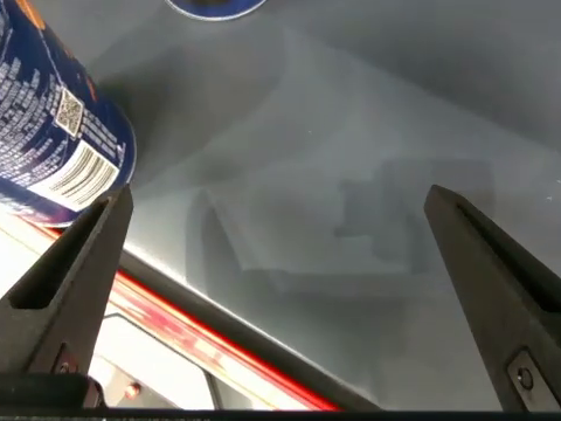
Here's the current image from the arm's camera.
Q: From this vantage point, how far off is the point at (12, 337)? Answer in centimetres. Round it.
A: That's 6 cm.
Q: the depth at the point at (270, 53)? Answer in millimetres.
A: The depth is 178 mm.
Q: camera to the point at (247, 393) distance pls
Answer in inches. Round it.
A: 7 in.
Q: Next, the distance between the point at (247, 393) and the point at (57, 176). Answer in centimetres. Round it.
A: I'd say 12 cm.
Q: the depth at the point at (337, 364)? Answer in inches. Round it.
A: Approximately 6 in.
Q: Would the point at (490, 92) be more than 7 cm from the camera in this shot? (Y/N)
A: Y
